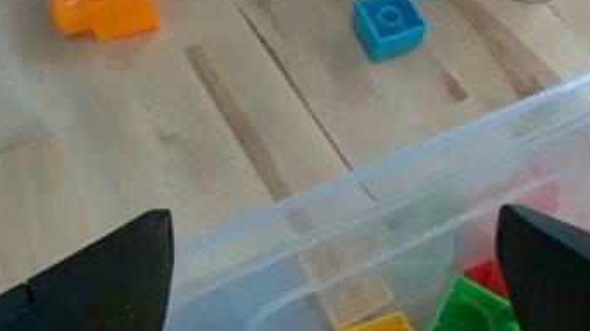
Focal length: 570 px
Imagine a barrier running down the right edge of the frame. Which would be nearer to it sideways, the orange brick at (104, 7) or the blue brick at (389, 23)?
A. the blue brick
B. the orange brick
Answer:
A
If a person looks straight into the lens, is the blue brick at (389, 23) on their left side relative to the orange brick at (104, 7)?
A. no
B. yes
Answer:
B
